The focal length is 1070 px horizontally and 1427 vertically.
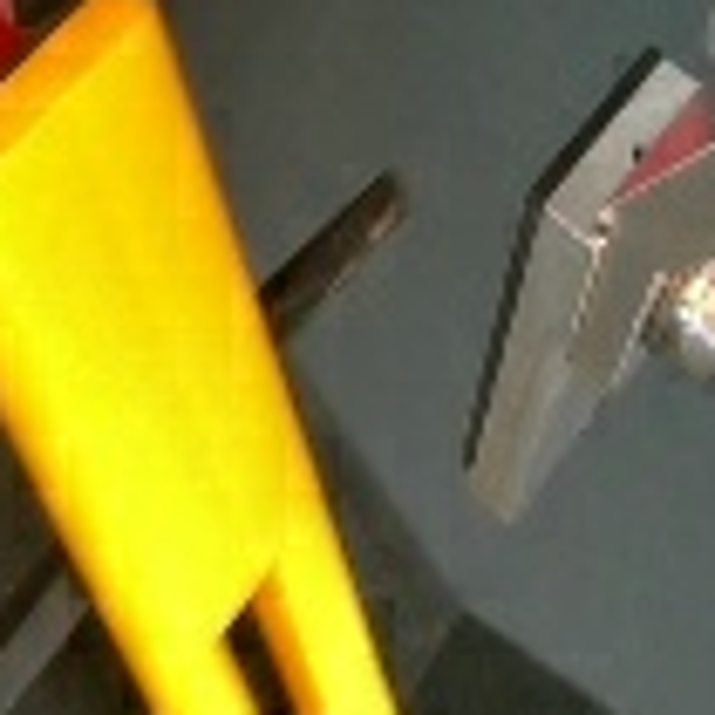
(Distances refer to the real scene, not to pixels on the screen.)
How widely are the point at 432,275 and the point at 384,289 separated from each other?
1.5 cm

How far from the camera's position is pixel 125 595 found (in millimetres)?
163

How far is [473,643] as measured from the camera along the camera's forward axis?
25.6 cm

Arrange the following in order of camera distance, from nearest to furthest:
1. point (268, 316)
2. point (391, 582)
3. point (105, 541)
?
1. point (105, 541)
2. point (268, 316)
3. point (391, 582)

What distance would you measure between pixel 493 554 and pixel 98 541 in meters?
0.141

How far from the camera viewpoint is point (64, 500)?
0.500 feet

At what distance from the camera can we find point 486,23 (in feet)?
0.990

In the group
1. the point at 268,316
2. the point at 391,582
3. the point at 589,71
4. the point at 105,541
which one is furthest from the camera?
the point at 589,71

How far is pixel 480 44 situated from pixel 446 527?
0.101m

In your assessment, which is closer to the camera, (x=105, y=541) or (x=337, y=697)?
(x=105, y=541)

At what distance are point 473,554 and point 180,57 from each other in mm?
118

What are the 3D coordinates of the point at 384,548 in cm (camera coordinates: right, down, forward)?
(0.6, 3.4, 25.5)

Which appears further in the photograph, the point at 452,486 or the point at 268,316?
the point at 452,486

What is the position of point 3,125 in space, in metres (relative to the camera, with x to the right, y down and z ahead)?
(-0.046, -0.023, 0.134)

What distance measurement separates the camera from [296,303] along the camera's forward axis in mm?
192

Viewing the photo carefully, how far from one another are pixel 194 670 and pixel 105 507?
0.032 metres

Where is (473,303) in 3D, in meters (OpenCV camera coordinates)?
(0.029, -0.011, 0.286)

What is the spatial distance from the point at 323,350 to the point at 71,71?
0.133 meters

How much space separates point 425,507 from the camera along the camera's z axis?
26.9cm

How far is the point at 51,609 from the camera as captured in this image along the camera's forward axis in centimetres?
16.9

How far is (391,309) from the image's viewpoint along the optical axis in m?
0.274

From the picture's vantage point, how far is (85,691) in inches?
8.57

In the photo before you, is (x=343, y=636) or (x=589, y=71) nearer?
(x=343, y=636)
